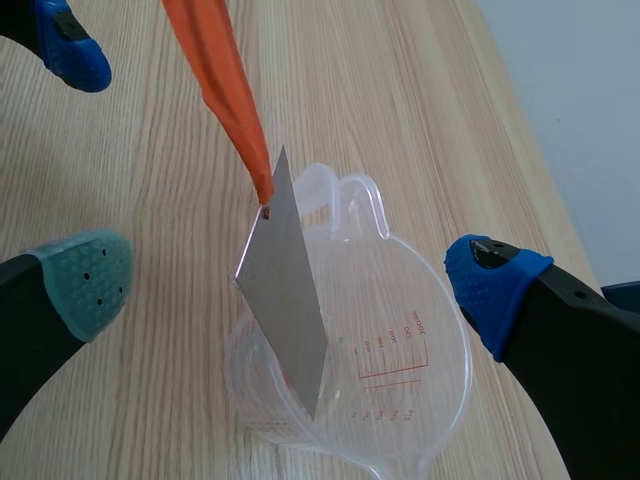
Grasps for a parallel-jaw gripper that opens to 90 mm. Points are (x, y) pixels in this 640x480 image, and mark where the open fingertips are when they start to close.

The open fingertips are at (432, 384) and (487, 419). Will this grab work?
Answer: Yes

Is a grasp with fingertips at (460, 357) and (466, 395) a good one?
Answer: No

